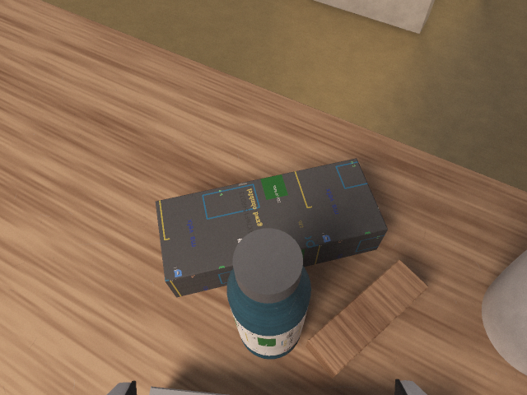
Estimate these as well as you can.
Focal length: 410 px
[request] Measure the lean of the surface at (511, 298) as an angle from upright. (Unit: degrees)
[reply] 3
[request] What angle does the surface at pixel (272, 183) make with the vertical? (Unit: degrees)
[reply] 90
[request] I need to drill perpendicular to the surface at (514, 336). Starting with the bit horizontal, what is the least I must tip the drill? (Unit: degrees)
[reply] 4
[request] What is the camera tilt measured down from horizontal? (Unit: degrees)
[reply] 60
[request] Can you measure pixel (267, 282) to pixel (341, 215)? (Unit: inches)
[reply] 5.0
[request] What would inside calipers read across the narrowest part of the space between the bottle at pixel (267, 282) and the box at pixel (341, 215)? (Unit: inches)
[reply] 0.5
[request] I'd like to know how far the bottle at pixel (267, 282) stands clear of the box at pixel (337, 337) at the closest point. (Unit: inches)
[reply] 0.2
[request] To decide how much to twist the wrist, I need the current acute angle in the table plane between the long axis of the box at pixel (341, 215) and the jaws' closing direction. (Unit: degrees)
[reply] 13
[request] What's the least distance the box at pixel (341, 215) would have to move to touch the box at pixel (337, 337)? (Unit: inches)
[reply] 0.7
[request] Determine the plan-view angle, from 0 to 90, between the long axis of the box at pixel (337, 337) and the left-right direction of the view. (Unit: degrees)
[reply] 39
